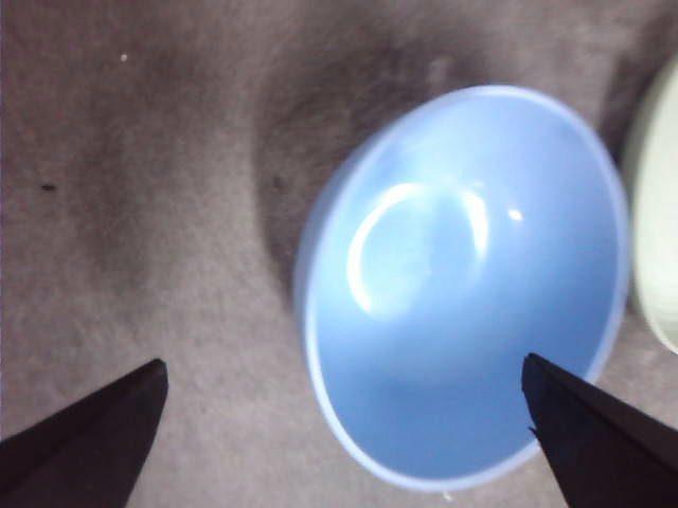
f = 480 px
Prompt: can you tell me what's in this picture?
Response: a glossy blue bowl sits on a dark greyish-brown surface, with part of a pale green dish at the right edge and two dark gripper fingers in the lower corners.

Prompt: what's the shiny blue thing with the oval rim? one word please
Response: bowl

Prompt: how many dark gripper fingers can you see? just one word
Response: two

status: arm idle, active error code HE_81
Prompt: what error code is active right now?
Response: the active error code is HE_81.

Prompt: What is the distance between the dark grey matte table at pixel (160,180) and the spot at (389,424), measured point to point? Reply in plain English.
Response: As the crow flies, the dark grey matte table at pixel (160,180) to the spot at (389,424) is 12.0 cm.

